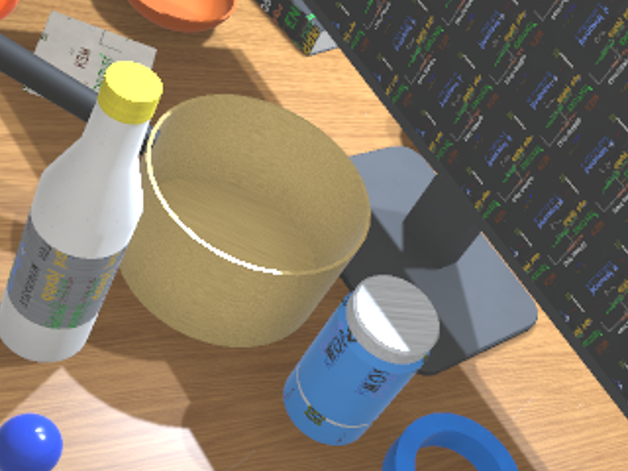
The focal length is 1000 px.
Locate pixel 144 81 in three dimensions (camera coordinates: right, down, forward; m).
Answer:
(-0.089, -0.082, 0.544)

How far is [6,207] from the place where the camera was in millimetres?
751

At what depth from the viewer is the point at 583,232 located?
28.74 inches

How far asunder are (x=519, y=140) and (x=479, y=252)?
17.5 centimetres

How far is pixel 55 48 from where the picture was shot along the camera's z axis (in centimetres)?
83.3

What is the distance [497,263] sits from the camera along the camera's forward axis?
908 millimetres

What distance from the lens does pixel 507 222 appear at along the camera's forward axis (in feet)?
2.576

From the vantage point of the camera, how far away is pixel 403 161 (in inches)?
37.26

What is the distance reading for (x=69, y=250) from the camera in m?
0.598

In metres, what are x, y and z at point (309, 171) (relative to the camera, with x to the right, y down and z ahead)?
(-0.003, -0.052, 0.815)

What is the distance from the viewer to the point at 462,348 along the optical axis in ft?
2.703
